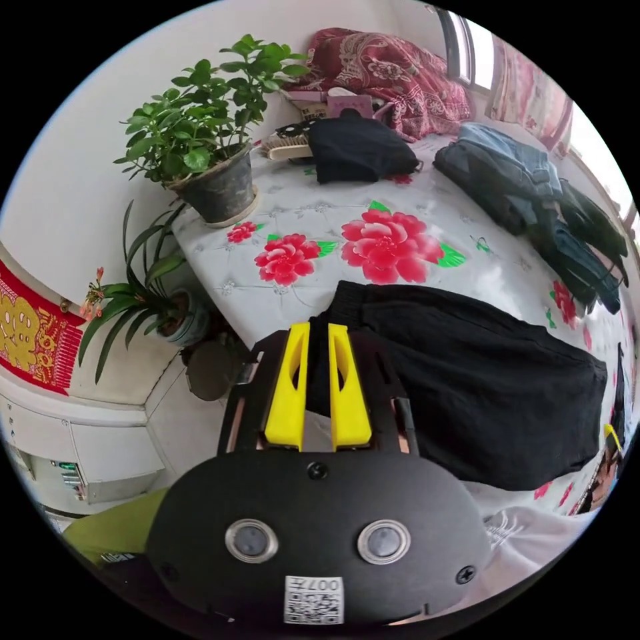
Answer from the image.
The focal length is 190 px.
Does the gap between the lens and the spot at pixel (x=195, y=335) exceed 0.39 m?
yes
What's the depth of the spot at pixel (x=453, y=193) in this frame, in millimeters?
Close to 381 mm.
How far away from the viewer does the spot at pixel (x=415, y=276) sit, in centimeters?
It's roughly 31.1 cm from the lens.
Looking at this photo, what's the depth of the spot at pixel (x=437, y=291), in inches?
10.1 in.
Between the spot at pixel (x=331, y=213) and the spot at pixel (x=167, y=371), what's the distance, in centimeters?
About 191.1 cm.
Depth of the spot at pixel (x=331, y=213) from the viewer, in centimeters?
Depth: 39.2 cm.
